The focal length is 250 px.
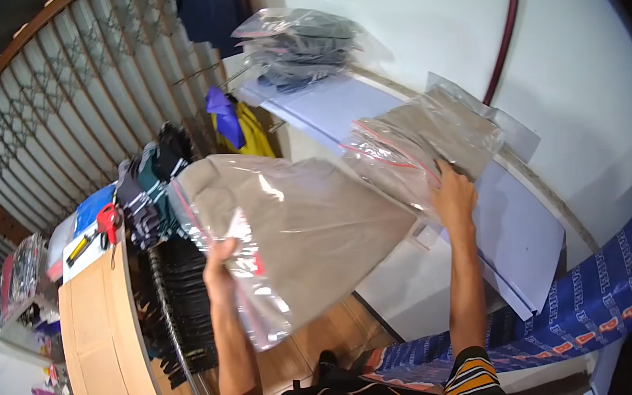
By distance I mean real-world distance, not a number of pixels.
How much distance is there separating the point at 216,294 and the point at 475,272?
16.61 inches

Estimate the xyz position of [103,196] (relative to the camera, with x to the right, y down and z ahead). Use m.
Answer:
(-1.092, -0.029, 0.910)

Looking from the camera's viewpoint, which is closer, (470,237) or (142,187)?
(470,237)

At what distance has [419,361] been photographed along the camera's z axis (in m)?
0.67

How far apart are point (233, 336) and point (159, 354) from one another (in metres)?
0.91

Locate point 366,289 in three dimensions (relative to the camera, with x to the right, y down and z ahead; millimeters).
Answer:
(297, 530, 1330)

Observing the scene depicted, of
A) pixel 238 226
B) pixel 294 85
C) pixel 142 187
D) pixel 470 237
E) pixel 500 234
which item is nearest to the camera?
pixel 238 226

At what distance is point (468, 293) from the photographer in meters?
0.35

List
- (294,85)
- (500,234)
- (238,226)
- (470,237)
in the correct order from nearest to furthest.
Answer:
(238,226), (470,237), (500,234), (294,85)

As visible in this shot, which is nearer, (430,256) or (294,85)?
(294,85)

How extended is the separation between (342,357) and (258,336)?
133.1cm

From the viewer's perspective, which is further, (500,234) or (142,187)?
(142,187)

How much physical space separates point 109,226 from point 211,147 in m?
1.56

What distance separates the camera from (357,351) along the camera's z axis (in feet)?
4.23

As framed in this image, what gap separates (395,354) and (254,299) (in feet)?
3.08

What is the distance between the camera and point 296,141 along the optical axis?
133.8 cm

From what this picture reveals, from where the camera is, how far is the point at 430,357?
0.63 m

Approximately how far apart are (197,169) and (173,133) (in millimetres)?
874

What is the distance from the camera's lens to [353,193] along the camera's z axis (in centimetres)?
43.8

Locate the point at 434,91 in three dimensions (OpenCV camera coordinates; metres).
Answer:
(0.357, -0.320, 0.623)

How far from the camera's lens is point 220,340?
30.3cm

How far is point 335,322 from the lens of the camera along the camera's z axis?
1388mm

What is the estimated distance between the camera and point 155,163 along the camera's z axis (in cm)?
94.6
